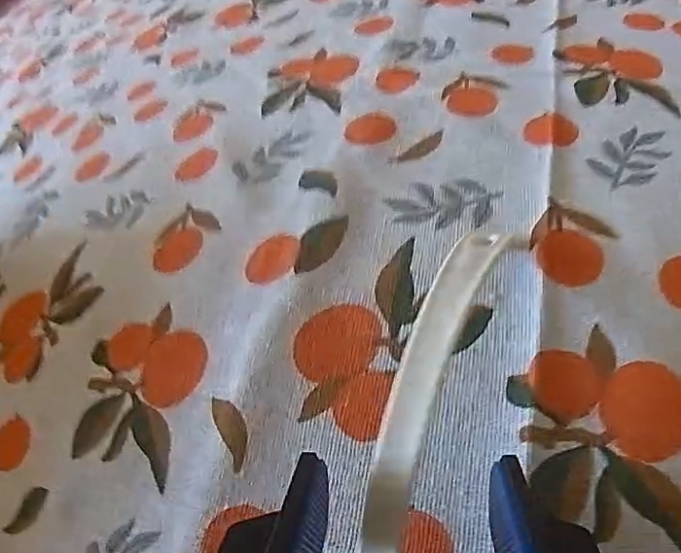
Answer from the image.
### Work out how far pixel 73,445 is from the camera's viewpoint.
17.3 centimeters

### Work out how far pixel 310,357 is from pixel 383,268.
3.7 centimeters

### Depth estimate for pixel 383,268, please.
18.5 centimeters

